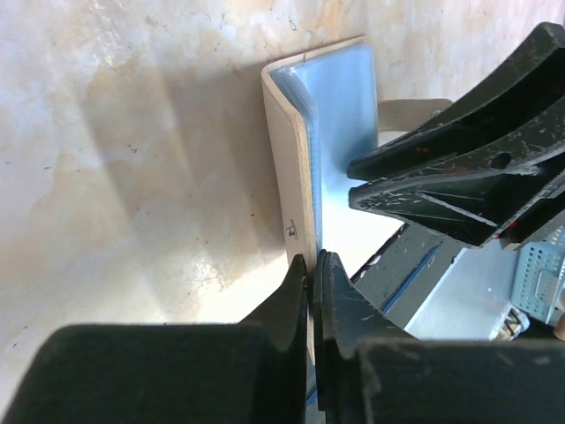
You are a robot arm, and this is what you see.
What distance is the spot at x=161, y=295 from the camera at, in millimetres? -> 167
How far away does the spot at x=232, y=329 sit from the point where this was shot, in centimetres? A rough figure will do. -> 4
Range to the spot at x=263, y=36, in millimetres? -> 166
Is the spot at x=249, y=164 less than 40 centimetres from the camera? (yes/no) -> yes
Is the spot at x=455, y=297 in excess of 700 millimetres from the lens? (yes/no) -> no
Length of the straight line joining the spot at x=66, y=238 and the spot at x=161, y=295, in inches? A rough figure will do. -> 2
